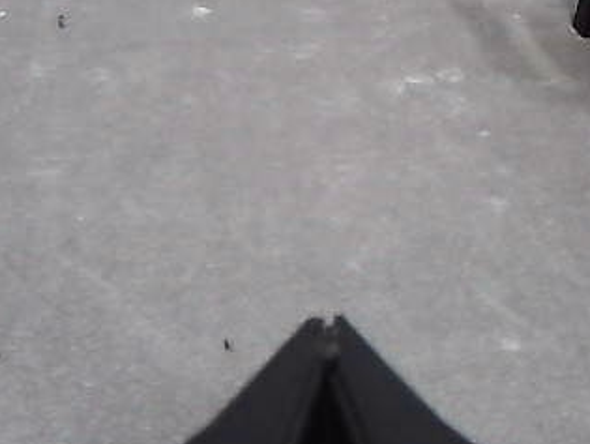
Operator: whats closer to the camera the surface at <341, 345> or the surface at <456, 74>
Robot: The surface at <341, 345>
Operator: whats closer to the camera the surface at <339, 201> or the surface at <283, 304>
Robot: The surface at <283, 304>
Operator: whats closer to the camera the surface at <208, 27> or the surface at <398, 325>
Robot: The surface at <398, 325>
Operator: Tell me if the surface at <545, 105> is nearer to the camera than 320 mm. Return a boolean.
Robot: False
